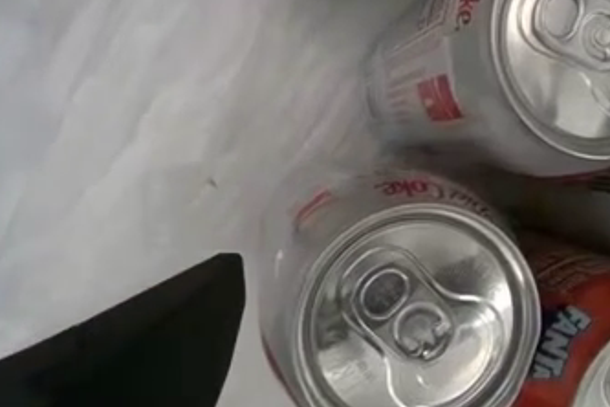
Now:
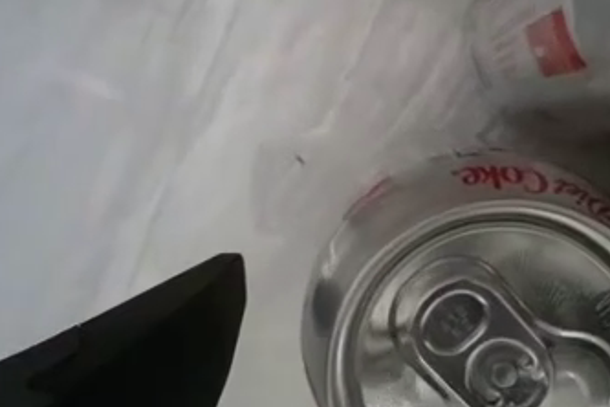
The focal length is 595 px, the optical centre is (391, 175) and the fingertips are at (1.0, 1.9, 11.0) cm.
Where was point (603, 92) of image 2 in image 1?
[474, 136]
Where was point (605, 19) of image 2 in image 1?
[476, 86]
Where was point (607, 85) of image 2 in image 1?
[476, 131]
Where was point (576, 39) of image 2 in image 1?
[455, 98]
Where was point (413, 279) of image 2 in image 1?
[354, 264]
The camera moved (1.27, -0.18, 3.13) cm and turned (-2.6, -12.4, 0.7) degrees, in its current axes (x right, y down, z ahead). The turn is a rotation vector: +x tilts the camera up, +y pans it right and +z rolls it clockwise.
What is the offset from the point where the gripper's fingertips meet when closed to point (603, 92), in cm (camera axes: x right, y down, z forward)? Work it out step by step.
Same point in image 1: (474, 136)
Lens distortion: small
With the camera's turn undone = (474, 136) rotated by (2.6, 12.4, -0.7) degrees = (612, 104)
Shift in y = 104 - 92 = 12 px
Pixels from centre = 104 - 175 = -71 px
Depth = (focal length · move down - pixels from centre · move ahead) / shift = (595 · (-0.18) - (-71) · 3.13) / 12 = (-107.1 - (-222.23)) / 12 = 115.13 / 12 = 9.6 cm
Right of the camera = (x - centre x) · depth / focal length = (603 - 391) · 9.6 / 595 = 3.4 cm
Down from the camera = (y - centre y) · depth / focal length = (92 - 175) · 9.6 / 595 = -1.3 cm
From the fingertips = (right, down, depth) - fingertips = (3.4, -1.3, 9.6) - (1.0, 1.9, 11.0) = (2.4, -3.2, -1.4) cm
Is that point where the fingertips would close? no
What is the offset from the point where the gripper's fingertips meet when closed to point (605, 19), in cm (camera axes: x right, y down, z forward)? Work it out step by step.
Same point in image 1: (476, 86)
Lens distortion: small
With the camera's turn undone = (476, 86) rotated by (2.6, 12.4, -0.7) degrees = (614, 50)
Shift in y = 50 - 19 = 31 px
Pixels from centre = 50 - 175 = -125 px
Depth = (focal length · move down - pixels from centre · move ahead) / shift = (595 · (-0.18) - (-125) · 3.13) / 31 = (-107.1 - (-391.25)) / 31 = 284.15 / 31 = 9.2 cm
Right of the camera = (x - centre x) · depth / focal length = (605 - 391) · 9.2 / 595 = 3.3 cm
Down from the camera = (y - centre y) · depth / focal length = (19 - 175) · 9.2 / 595 = -2.4 cm
From the fingertips = (right, down, depth) - fingertips = (3.3, -2.4, 9.2) - (1.0, 1.9, 11.0) = (2.3, -4.3, -1.8) cm
Is that point where the fingertips would close? no
